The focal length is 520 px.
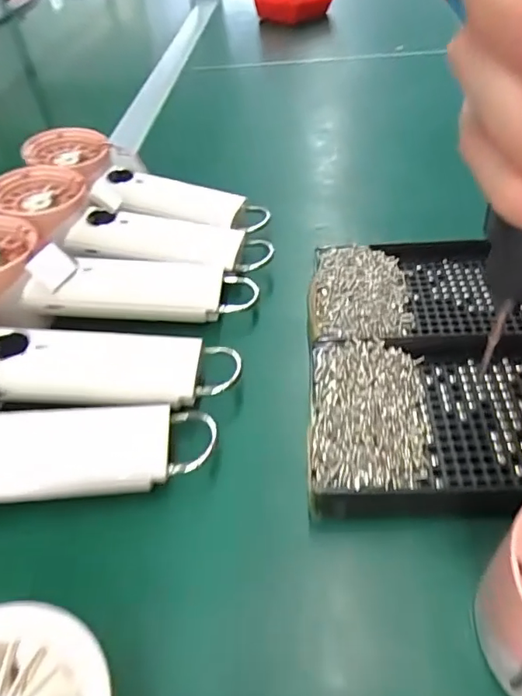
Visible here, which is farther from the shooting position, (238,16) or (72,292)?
(238,16)

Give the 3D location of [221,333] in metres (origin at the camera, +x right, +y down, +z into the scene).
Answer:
(-0.025, -0.009, 0.333)

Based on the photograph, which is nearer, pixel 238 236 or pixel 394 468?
pixel 394 468

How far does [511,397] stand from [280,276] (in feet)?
0.599

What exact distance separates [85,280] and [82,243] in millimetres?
46

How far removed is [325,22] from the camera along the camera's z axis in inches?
33.38

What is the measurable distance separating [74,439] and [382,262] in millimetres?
206

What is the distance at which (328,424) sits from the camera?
0.239 meters

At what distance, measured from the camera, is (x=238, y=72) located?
27.98 inches

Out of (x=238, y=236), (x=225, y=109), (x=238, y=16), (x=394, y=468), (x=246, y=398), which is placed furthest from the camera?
(x=238, y=16)

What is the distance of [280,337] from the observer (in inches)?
13.58

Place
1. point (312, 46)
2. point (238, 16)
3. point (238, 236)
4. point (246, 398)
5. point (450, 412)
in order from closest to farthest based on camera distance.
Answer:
point (450, 412) → point (246, 398) → point (238, 236) → point (312, 46) → point (238, 16)

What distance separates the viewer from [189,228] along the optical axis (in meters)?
0.364

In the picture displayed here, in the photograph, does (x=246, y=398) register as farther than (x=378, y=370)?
Yes

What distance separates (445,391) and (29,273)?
24.0 cm

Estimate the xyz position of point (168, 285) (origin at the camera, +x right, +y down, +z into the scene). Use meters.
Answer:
(-0.059, -0.040, 0.336)

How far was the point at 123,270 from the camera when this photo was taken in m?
0.335

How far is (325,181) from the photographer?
44.4cm

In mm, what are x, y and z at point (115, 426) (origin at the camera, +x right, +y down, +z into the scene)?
(-70, 38, 254)

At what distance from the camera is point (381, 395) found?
0.824 ft

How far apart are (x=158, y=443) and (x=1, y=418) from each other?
7.6 cm

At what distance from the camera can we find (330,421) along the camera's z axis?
0.239 meters
